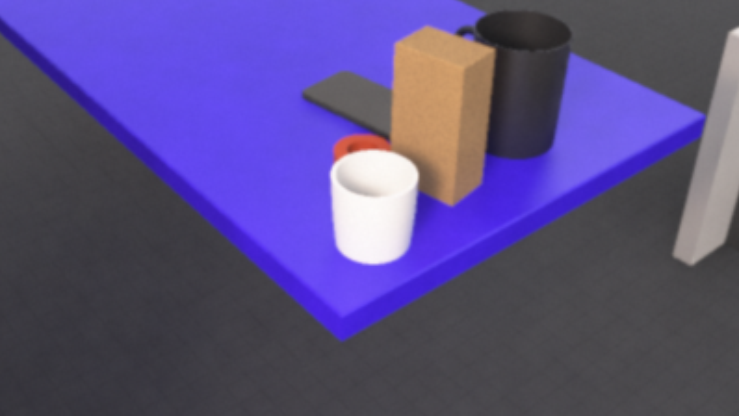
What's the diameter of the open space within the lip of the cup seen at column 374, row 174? 6.8 cm
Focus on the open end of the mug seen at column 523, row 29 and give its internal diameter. 9.4 cm
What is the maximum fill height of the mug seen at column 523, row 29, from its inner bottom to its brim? 12.0 cm
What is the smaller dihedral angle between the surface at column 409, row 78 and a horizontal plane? 90°
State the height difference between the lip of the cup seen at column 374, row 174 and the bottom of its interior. 6.6 cm
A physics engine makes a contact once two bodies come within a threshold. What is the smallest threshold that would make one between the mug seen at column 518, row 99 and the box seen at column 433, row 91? 4.6 cm
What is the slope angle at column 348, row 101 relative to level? 0°
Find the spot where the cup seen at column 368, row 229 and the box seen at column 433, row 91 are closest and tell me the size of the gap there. 4.9 cm
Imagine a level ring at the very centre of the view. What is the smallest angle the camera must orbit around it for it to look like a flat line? 36°
